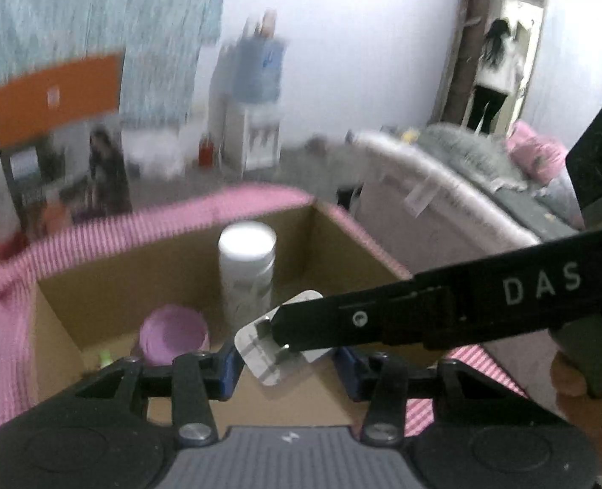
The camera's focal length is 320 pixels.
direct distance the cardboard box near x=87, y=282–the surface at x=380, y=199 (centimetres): 67.3
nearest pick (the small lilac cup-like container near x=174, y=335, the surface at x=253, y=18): small lilac cup-like container near x=174, y=335
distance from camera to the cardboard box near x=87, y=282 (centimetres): 24.5
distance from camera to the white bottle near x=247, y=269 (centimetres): 28.2
